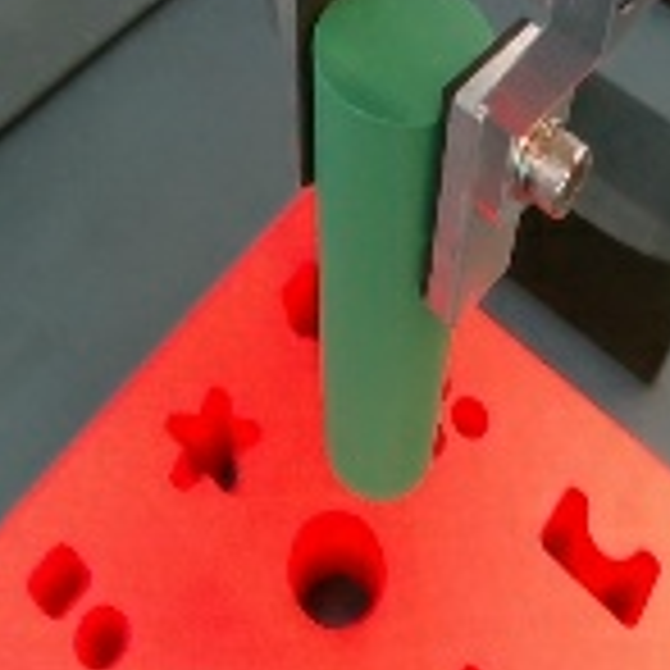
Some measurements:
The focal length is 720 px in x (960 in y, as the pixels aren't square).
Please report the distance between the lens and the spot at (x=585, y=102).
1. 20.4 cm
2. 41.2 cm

2

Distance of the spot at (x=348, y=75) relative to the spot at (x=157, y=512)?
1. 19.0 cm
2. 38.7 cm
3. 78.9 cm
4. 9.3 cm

1

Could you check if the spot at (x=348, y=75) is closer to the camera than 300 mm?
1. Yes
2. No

1

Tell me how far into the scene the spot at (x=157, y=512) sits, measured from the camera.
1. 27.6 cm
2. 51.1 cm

1

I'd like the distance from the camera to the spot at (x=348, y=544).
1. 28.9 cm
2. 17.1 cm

1

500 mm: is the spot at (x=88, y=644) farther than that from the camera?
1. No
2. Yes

1

